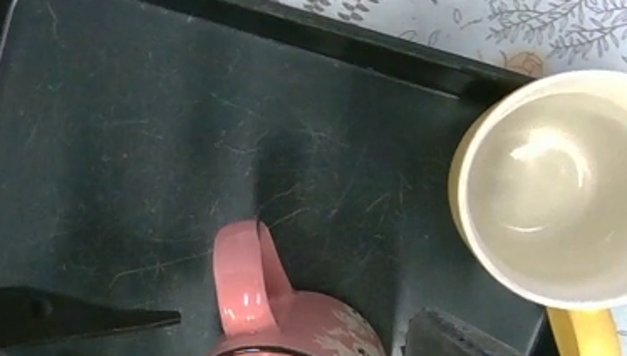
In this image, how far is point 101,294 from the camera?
1.260 ft

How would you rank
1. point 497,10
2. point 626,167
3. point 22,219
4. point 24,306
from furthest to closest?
point 22,219, point 497,10, point 626,167, point 24,306

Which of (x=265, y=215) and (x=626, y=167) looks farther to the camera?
(x=265, y=215)

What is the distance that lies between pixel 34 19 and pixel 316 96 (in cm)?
15.8

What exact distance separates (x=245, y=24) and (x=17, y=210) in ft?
0.533

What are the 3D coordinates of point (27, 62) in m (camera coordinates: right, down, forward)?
(-0.156, -0.063, 0.382)

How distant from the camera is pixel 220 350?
0.260m

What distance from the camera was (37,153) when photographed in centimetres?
38.4

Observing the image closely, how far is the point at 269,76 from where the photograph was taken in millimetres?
371

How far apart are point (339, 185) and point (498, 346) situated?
25.2 cm

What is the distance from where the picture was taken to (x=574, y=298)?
0.266m

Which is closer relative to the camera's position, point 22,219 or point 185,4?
point 185,4

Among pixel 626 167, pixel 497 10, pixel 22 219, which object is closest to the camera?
pixel 626 167

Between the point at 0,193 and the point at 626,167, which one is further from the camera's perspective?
the point at 0,193

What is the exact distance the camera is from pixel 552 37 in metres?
0.361

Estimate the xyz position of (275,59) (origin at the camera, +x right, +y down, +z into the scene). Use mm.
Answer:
(-20, -59, 371)

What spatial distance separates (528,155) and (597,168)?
2.8cm

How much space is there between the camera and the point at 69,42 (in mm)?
380

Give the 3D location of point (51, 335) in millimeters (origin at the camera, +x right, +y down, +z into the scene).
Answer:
(-99, 59, 260)

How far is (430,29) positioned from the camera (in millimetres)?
365

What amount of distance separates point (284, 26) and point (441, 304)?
0.512 ft

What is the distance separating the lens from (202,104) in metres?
0.375

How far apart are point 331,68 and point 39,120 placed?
15.9 centimetres
